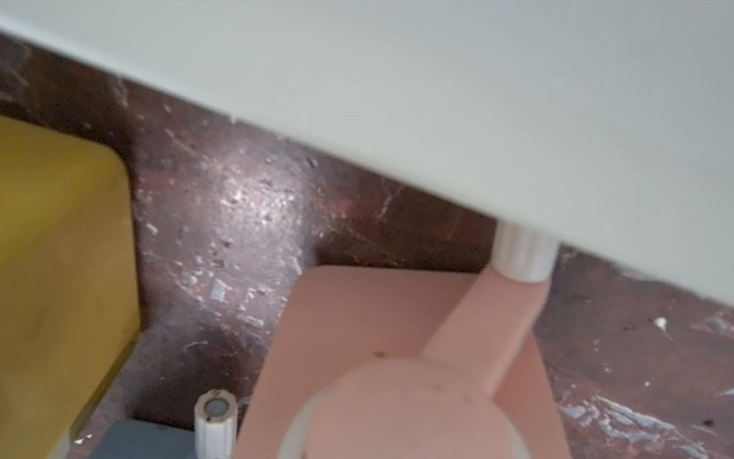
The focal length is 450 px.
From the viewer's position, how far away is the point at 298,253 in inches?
4.47

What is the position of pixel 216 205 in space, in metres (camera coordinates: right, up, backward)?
(-0.036, 0.005, -0.109)

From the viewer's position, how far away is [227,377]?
0.455ft

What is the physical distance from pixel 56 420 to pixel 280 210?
6.4 centimetres

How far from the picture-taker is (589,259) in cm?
10.7

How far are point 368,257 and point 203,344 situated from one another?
0.195 ft

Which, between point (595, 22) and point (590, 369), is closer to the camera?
point (595, 22)

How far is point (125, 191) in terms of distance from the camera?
0.104 meters

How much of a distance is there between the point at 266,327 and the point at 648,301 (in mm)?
102

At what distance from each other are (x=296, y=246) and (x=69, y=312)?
0.163 feet

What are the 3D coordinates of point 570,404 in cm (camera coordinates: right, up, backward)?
(6.2, -5.0, -13.1)

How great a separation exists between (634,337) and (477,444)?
8.6 cm

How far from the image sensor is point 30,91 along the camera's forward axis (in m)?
0.100

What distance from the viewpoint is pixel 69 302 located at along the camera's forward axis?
0.296ft

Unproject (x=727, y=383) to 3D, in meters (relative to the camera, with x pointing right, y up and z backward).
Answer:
(0.103, -0.041, -0.122)

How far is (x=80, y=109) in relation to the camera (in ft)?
0.331

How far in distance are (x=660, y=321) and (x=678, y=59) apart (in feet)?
0.213

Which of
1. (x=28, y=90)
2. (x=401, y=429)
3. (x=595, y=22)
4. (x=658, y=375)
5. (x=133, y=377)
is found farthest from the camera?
(x=133, y=377)

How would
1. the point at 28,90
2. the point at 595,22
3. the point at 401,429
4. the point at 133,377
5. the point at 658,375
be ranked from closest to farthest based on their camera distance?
1. the point at 401,429
2. the point at 595,22
3. the point at 28,90
4. the point at 658,375
5. the point at 133,377

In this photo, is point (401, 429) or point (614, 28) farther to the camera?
point (614, 28)

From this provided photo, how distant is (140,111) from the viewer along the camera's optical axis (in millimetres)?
100

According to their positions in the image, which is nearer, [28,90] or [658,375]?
[28,90]

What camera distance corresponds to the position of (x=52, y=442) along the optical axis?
0.303ft
